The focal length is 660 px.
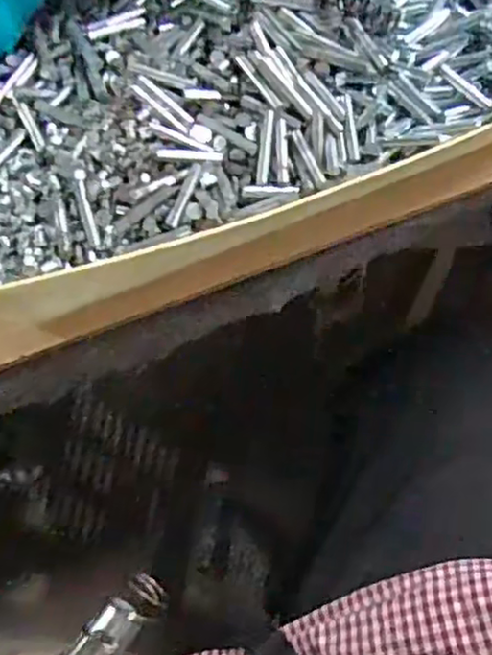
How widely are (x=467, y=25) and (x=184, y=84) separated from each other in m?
0.130

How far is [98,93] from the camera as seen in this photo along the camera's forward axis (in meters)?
0.291

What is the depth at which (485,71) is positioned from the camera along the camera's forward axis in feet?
0.947

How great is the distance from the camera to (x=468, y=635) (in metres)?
0.345

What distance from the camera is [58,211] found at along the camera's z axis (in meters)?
0.278

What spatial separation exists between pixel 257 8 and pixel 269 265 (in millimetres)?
114

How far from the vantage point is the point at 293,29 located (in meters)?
0.286

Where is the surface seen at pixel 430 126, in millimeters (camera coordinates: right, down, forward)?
(82, -89, 285)

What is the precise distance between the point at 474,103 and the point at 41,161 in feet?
0.623

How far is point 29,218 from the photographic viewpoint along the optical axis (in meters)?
0.286

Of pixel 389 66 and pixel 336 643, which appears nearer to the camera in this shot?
pixel 389 66

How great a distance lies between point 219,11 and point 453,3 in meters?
0.106

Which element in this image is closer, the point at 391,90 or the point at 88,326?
the point at 391,90

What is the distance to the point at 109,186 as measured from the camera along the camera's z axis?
0.914 ft

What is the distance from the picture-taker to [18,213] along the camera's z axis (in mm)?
287

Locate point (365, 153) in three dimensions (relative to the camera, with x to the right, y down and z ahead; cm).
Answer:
(5.2, -7.6, 28.2)

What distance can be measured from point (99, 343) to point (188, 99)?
12.3cm

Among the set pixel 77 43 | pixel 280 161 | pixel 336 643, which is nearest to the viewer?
pixel 280 161

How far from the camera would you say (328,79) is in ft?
0.921

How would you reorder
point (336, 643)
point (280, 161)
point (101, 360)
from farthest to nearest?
1. point (336, 643)
2. point (101, 360)
3. point (280, 161)

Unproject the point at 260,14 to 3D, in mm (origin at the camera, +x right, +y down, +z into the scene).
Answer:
(7, -138, 292)

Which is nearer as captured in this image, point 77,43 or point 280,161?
point 280,161

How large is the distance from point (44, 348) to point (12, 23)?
0.476ft
